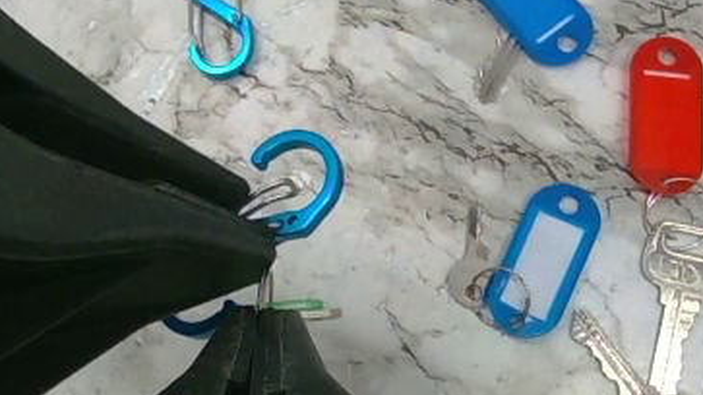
<question>Please report the distance between the lens and the silver key @ (686, 262).</question>
<answer>approx. 22.0 cm</answer>
<question>Check the length of the blue tag @ (539, 272).</question>
<answer>approx. 4.9 cm</answer>
<question>How wide is the blue tag @ (539, 272) where the fingers would close on it?</question>
<answer>approx. 2.2 cm</answer>
<question>I need the actual distance from the silver key @ (686, 262) to the blue tag @ (539, 272), not the on-screen one.</question>
<answer>approx. 4.2 cm</answer>
